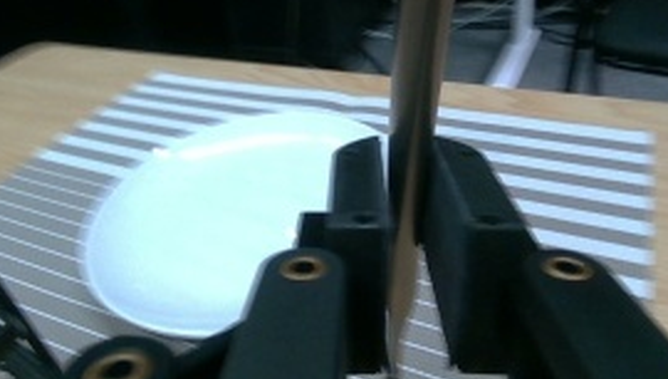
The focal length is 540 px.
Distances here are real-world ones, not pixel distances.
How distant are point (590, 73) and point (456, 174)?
1.128 metres

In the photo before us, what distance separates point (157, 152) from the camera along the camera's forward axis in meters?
0.387

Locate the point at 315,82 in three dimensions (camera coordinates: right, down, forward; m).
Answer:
(-0.016, -0.097, 0.483)

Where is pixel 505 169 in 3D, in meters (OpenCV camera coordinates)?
(0.113, -0.013, 0.348)

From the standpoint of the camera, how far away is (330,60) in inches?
65.20

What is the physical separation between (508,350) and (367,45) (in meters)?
1.966

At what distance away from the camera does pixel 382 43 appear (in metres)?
1.986

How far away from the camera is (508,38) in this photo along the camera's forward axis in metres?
1.841

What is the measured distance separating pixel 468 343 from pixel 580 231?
0.817ft

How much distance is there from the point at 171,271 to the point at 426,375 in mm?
153

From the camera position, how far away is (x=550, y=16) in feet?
6.139

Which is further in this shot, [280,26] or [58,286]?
[280,26]

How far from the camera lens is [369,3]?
187.5cm

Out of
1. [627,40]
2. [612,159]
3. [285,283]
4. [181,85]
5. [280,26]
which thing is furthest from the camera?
[280,26]

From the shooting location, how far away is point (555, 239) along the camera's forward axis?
0.296 m

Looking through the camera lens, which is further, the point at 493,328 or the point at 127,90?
the point at 127,90

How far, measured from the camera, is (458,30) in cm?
194.6

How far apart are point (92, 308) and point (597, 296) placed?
0.964 feet

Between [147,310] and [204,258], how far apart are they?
4.8 cm

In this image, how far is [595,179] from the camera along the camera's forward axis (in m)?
0.328

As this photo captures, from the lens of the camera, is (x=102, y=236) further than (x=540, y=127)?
No

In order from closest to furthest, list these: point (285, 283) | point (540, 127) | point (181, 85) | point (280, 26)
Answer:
1. point (285, 283)
2. point (540, 127)
3. point (181, 85)
4. point (280, 26)

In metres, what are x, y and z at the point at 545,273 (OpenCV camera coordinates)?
(0.027, 0.011, 0.068)
